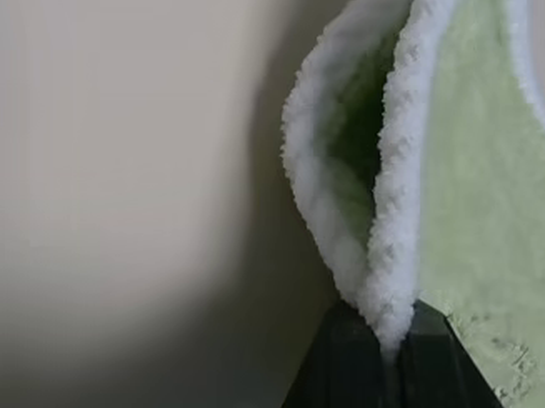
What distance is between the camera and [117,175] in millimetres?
130

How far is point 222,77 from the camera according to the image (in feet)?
0.51

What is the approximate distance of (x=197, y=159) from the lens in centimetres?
14.6

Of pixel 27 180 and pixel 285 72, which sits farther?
pixel 285 72

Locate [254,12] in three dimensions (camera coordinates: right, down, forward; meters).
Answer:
(-0.004, -0.046, 0.165)

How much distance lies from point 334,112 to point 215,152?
3.2 cm

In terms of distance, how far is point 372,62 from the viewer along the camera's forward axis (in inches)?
5.37

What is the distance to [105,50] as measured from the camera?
131mm

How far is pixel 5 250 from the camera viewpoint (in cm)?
11.2

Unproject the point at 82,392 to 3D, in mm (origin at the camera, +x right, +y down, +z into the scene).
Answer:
(-34, 34, 118)

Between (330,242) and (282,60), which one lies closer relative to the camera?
(330,242)

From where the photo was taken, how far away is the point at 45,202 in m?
0.12

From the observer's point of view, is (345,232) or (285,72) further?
(285,72)

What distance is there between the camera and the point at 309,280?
0.17m

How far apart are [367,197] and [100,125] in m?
0.05

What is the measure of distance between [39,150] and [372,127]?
6.6cm

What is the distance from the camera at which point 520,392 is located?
170 millimetres

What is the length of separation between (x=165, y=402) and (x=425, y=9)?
0.299 ft

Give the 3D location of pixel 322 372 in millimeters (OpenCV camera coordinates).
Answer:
(7, 24, 92)
